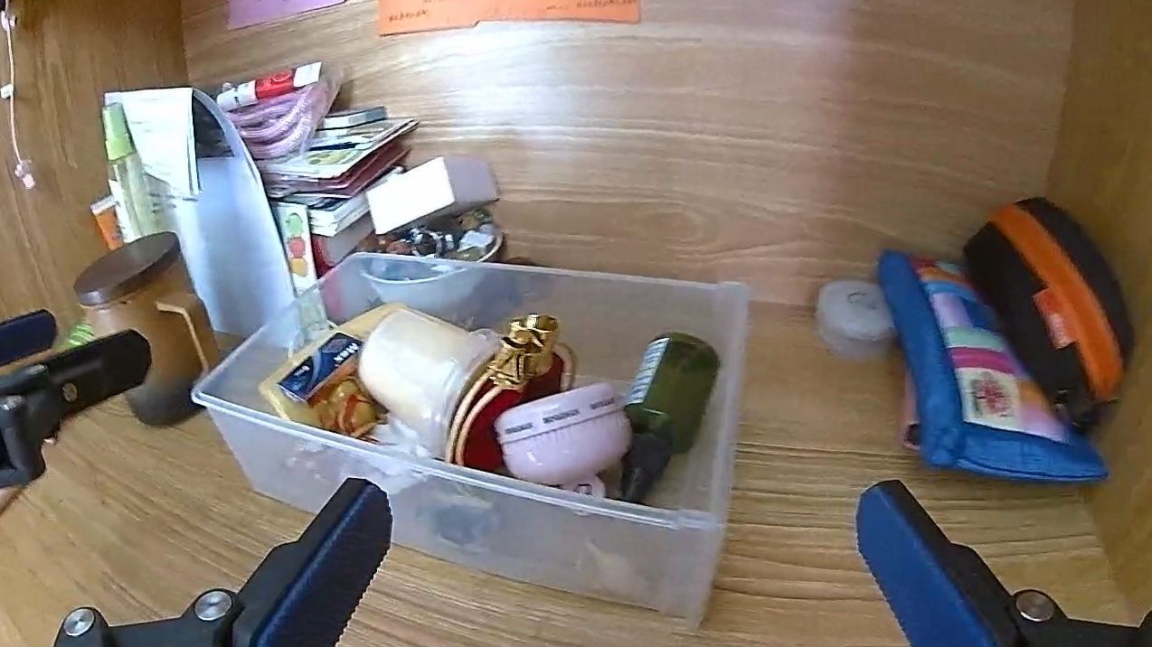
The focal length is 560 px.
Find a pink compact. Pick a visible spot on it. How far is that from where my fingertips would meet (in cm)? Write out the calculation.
Where the fingertips would meet: pixel (625, 484), depth ≈ 12.9 cm
Pink compact: pixel (561, 431), depth ≈ 23.3 cm
Ahead = object depth - fingertip depth = 23.3 - 12.9 = 10.4 cm
Right of the fingertips ≈ -2.6 cm
Down from the fingertips ≈ 0.6 cm
Straight-line distance = √(ahead² + right² + down²) = √(10.4² + (-2.6)² + 0.6²) = 10.7 cm
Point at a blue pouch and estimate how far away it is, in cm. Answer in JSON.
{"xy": [974, 382], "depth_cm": 24.7}
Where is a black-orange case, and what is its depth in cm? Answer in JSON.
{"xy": [1055, 292], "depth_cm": 23.1}
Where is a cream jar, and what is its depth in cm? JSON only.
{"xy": [420, 363], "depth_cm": 25.0}
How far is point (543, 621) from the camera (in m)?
0.213
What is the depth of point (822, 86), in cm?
33.6
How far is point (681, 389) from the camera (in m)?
0.274
